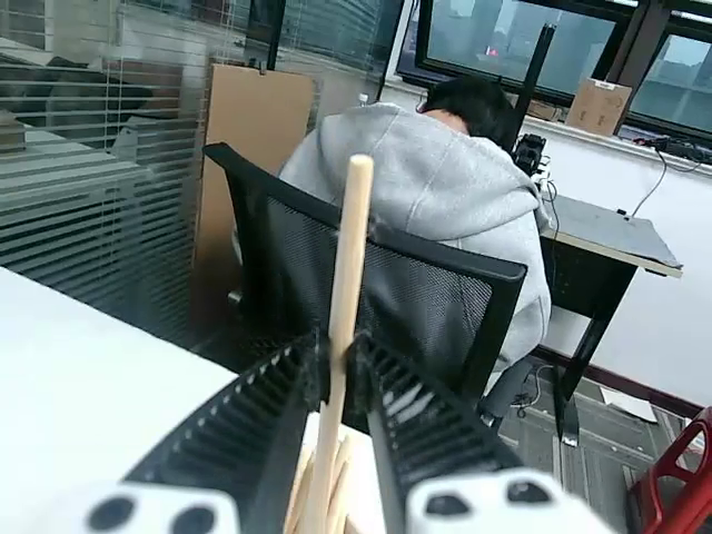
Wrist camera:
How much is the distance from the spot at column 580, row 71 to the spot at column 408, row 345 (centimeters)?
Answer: approximately 154.6 centimeters
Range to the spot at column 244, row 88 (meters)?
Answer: approximately 1.141 meters
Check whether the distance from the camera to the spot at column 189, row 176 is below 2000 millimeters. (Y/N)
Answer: Y
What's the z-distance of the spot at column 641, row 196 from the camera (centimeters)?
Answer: approximately 178.6 centimeters
